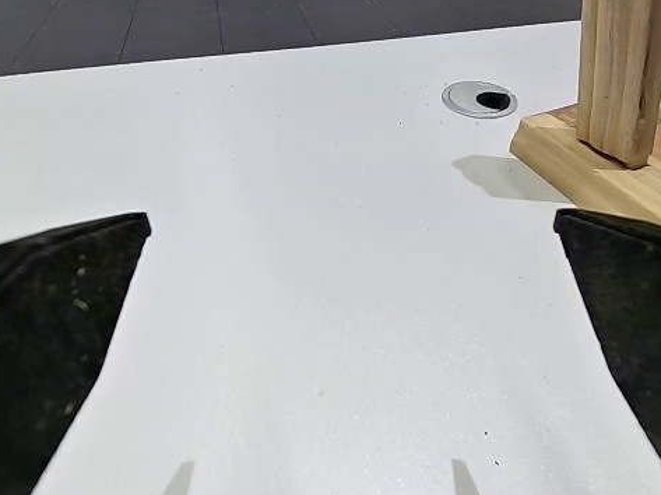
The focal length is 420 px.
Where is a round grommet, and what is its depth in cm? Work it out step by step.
Position in the image: (470, 98)
Opposite edges: (443, 99), (516, 99)
Span in the image = 516 − 443 = 73 px
Actual span ≈ 6.5 cm
Distance = focal length × actual span / span in the image = 420 × 6.5 / 73 = 37.4 cm
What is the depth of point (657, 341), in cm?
6.7
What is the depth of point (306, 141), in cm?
32.1
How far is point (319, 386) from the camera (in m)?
0.17
